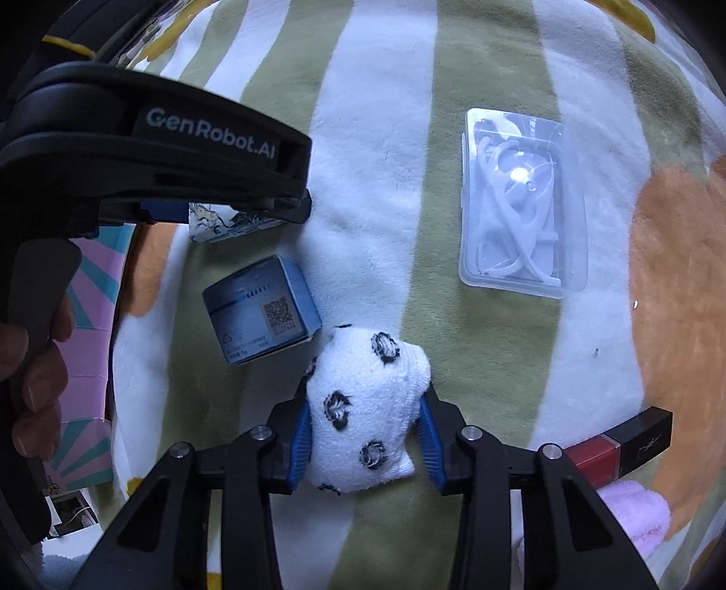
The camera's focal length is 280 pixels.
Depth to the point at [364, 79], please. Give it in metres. Roughly 0.122 metres from the viewpoint.
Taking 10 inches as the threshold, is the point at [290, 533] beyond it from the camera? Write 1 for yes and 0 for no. 0
